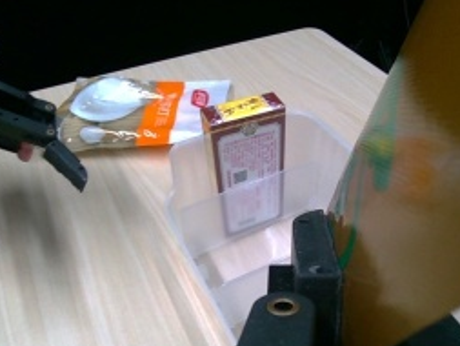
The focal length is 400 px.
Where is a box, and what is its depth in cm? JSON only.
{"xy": [242, 122], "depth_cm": 28.4}
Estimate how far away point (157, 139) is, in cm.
42.7
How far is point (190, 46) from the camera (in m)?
1.03
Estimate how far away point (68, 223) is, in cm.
37.1
